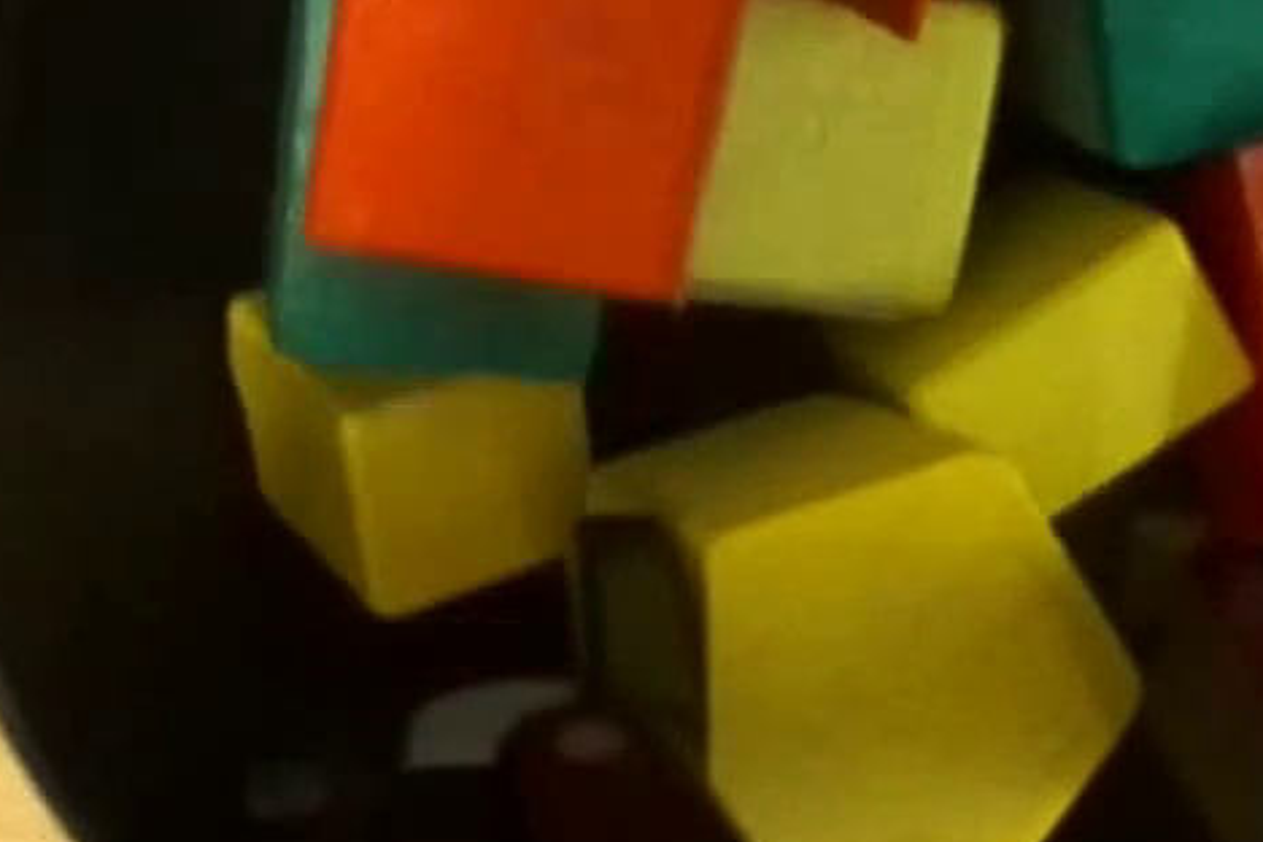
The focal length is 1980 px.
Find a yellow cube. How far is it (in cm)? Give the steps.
Location: (1072, 360)
Opposite edges: (939, 427), (1186, 243)
Span in the image = √((1186 − 939)² + (427 − 243)²) = 308 px
Physical span ≈ 2.6 cm
Distance = focal length × physical span ÷ span in the image = 1980 × 2.6 ÷ 308 = 16.7 cm
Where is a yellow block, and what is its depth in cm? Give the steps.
Location: (918, 670)
Opposite edges: (704, 728), (1075, 572)
Span in the image = √((1075 − 704)² + (728 − 572)²) = 402 px
Physical span ≈ 3.3 cm
Distance = focal length × physical span ÷ span in the image = 1980 × 3.3 ÷ 402 = 16.3 cm
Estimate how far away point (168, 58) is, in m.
0.166
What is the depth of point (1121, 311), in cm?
16.7
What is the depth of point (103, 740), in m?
0.156
